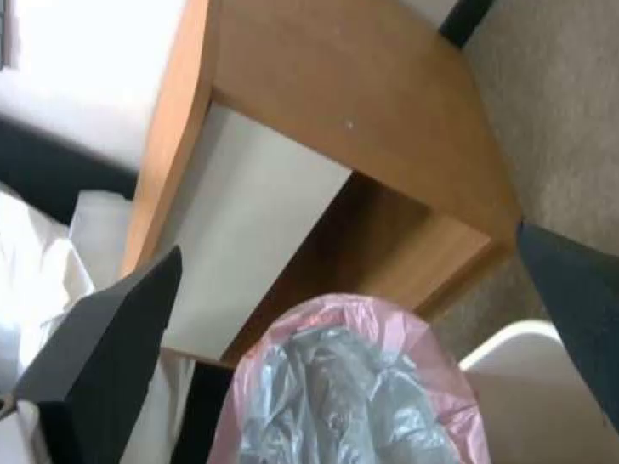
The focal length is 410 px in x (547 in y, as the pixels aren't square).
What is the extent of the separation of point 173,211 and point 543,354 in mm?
333

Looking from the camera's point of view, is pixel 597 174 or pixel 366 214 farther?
pixel 366 214

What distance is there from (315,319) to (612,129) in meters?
0.400

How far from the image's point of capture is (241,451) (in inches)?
13.83

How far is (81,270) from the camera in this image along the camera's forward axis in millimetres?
679

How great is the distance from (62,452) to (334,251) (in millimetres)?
739

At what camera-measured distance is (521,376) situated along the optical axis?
0.913 feet

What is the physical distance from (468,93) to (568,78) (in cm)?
14.2

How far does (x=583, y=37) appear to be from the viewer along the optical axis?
0.520 metres

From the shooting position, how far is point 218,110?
1.147 feet

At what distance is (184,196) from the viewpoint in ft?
1.339

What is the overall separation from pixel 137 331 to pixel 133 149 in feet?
2.575

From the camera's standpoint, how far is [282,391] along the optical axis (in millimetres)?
343

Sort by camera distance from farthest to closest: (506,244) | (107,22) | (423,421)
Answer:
(107,22) > (506,244) > (423,421)

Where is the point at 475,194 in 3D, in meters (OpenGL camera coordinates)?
(0.206, 0.036, -0.507)

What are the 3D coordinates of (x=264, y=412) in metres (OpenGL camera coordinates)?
(-0.037, -0.111, -0.347)

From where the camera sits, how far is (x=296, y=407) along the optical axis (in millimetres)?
336

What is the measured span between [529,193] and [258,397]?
1.383ft

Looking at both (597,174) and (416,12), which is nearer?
(597,174)

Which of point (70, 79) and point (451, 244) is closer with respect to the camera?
point (451, 244)

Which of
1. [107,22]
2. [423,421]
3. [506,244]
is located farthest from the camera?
[107,22]

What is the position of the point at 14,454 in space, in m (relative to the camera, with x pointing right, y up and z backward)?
(-0.047, -0.027, -0.068)

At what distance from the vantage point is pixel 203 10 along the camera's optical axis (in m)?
0.391
